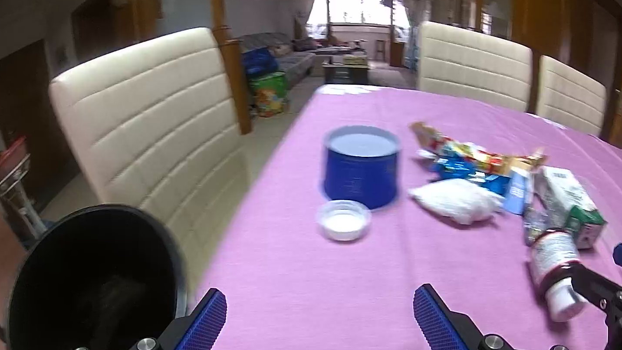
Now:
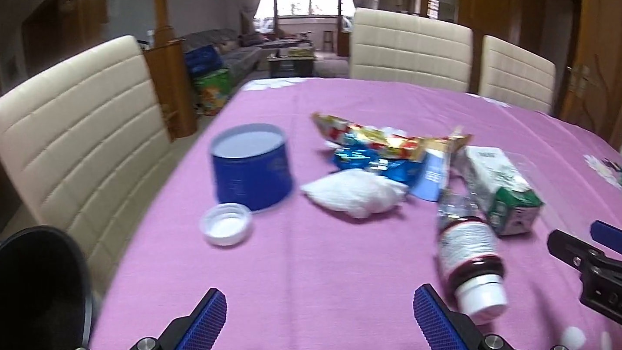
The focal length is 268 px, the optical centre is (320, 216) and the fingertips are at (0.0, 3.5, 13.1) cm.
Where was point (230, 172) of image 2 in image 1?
[349, 170]
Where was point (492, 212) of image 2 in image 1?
[566, 227]
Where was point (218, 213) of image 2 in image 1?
[332, 209]
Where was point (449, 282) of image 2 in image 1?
[542, 284]
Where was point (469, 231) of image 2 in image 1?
[559, 240]
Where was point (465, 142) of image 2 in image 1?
[540, 162]
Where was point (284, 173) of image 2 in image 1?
[392, 176]
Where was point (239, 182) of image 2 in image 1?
[358, 180]
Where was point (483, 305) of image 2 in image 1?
[568, 303]
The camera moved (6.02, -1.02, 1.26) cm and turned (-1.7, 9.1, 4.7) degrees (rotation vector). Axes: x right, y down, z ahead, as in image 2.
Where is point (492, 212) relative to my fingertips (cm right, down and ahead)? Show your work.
In image 1: (566, 227)
Lens distortion: too large to triangulate
Estimated depth ≈ 21.8 cm
Right of the camera ≈ 16.5 cm
Down from the camera ≈ -0.5 cm
Offset = (right, down, depth) − fingertips = (16.5, -0.5, 21.8) − (0.0, 3.5, 13.1) = (16.5, -4.0, 8.7) cm
Would the fingertips close on that exact spot? no
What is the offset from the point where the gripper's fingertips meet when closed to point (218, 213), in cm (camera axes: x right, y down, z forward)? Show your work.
In image 1: (332, 209)
Lens distortion: too large to triangulate
Estimated depth ≈ 21.7 cm
Right of the camera ≈ -8.7 cm
Down from the camera ≈ -0.3 cm
Offset = (right, down, depth) − fingertips = (-8.7, -0.3, 21.7) − (0.0, 3.5, 13.1) = (-8.7, -3.8, 8.6) cm
Would the fingertips close on that exact spot? no
